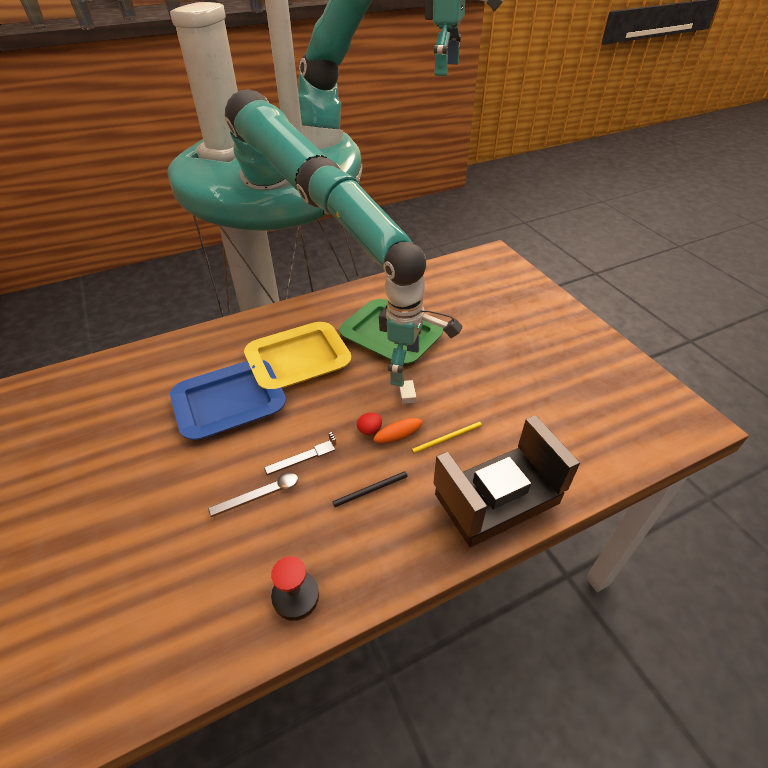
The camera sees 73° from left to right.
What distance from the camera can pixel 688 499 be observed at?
171.3 centimetres

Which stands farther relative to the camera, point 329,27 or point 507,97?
point 507,97

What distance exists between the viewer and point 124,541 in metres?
0.839

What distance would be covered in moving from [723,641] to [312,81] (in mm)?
1906

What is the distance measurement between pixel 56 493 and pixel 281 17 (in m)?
1.129

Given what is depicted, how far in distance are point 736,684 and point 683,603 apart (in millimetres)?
213

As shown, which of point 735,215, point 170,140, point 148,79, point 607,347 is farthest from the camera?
point 735,215

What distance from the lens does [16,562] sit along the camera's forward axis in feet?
2.673

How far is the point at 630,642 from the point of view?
140.0cm

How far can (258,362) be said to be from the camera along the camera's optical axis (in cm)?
111.0

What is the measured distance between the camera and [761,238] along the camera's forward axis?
289.6 centimetres

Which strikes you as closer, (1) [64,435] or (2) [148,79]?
(1) [64,435]

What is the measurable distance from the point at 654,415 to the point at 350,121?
7.881 ft

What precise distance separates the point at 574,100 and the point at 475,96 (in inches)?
34.20

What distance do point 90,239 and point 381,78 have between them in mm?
1707

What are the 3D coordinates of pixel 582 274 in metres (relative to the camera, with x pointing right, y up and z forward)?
(1.025, 0.565, 2.653)

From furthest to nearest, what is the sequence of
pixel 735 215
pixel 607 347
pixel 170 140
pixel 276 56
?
1. pixel 735 215
2. pixel 170 140
3. pixel 276 56
4. pixel 607 347

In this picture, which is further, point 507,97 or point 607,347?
point 507,97

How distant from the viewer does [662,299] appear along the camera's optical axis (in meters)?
2.497

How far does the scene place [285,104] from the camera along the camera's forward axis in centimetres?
131.7

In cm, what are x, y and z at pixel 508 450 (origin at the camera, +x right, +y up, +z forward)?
(23.4, -12.5, 96.4)

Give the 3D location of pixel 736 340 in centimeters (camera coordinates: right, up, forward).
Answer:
(156.4, 19.3, 228.0)

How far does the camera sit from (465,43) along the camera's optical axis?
9.118 feet
